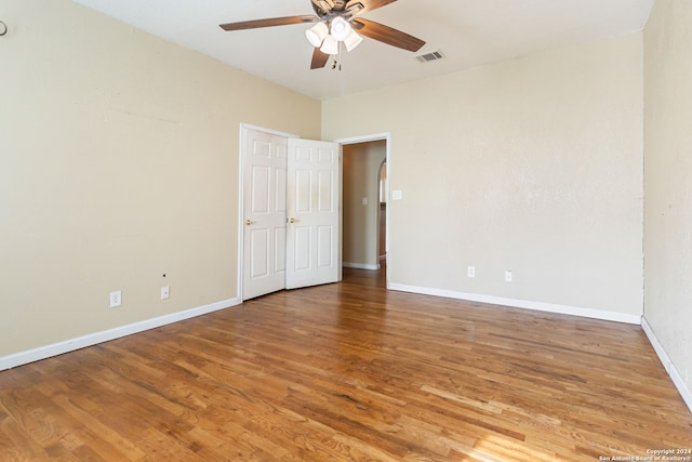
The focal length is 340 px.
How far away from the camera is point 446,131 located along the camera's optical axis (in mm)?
4148

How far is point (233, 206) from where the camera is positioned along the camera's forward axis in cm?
388

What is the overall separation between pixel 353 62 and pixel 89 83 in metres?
2.49

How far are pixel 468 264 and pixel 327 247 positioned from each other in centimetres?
198

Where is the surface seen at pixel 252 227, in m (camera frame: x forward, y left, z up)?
(4.12, 1.14, 0.04)

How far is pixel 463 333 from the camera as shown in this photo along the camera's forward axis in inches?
115

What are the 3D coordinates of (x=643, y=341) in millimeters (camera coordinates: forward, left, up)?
(2758, -2435, -901)

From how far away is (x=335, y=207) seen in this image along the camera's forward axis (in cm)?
504

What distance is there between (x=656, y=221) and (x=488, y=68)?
2.29 metres

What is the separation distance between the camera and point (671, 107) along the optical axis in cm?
226

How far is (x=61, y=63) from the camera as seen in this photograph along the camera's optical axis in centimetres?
254

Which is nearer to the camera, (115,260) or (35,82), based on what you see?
(35,82)

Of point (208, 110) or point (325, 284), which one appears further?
point (325, 284)

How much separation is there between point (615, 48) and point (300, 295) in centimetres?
420

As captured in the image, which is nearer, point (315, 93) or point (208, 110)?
point (208, 110)

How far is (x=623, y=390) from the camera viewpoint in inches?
78.8

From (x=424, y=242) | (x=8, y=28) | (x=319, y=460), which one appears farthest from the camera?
(x=424, y=242)

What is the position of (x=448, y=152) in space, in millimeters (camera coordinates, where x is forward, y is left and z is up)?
(4141, -1254, 969)

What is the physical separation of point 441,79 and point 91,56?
3.55 m

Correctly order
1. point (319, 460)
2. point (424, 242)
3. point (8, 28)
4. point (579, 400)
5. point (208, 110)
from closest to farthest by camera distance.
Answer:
1. point (319, 460)
2. point (579, 400)
3. point (8, 28)
4. point (208, 110)
5. point (424, 242)

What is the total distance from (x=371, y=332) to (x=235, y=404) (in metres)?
1.38

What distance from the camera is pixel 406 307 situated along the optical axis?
373cm

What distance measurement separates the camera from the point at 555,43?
3350 millimetres
